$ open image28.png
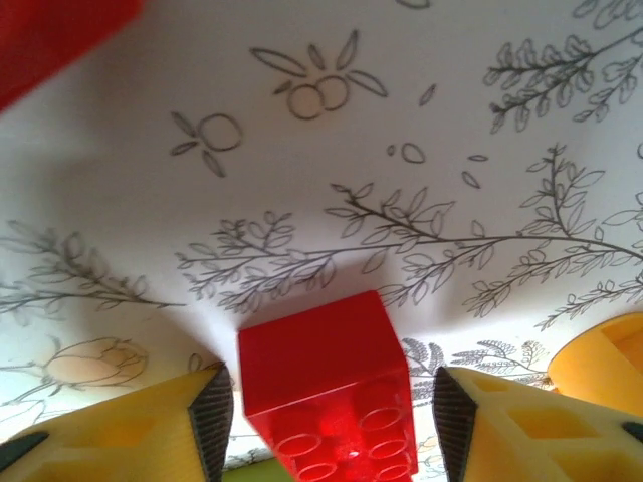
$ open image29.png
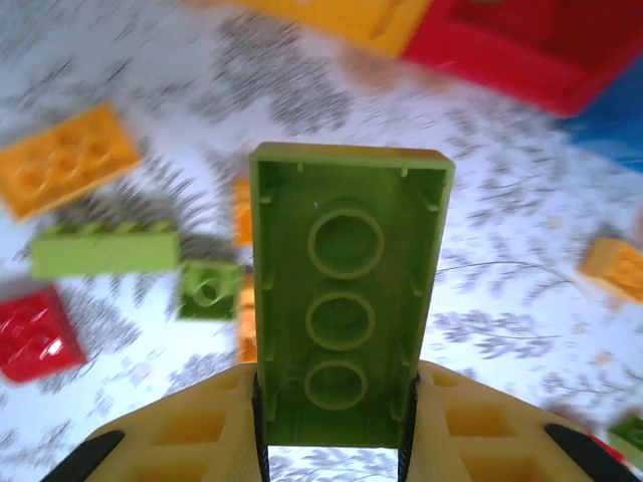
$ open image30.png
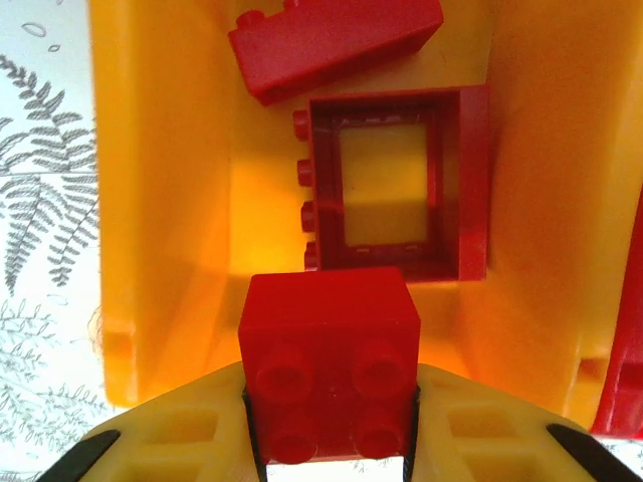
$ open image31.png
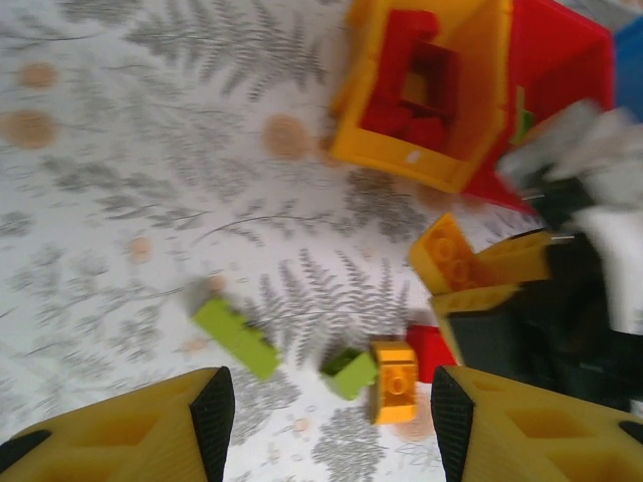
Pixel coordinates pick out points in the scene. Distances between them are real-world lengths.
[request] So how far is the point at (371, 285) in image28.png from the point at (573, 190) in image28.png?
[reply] 4.6 cm.
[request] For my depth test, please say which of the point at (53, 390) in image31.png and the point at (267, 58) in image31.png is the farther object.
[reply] The point at (267, 58) in image31.png.
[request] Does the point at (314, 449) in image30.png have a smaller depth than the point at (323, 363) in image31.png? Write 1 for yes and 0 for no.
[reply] 1
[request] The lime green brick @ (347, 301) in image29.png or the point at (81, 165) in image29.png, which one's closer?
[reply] The lime green brick @ (347, 301) in image29.png.
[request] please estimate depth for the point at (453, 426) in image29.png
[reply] 6.9 cm.
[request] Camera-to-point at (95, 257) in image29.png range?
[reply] 18.3 cm.
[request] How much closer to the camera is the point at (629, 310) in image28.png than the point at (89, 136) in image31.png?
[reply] 15.2 cm.
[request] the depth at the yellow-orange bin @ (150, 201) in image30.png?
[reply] 9.0 cm.
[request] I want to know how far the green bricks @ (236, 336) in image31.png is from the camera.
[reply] 25.3 cm.
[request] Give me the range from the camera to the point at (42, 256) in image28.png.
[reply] 6.1 cm.
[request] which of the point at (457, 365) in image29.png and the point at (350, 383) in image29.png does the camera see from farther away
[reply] The point at (457, 365) in image29.png.
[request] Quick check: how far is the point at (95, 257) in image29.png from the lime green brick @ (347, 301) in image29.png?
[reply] 15.7 cm.
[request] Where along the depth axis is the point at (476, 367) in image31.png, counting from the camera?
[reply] 20.2 cm.
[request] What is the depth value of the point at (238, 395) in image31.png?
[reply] 27.8 cm.
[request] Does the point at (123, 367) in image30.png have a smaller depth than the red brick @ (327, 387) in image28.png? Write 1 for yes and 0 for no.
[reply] 0
